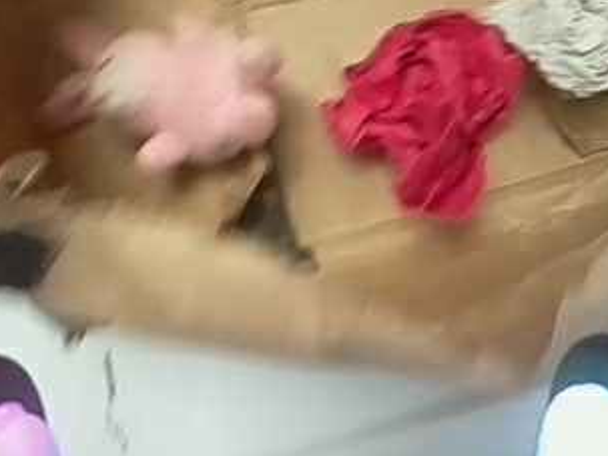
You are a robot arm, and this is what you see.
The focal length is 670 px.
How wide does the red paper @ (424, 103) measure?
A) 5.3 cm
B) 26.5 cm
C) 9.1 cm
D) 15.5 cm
A)

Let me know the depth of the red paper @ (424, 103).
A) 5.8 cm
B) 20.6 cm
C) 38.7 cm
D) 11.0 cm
B)

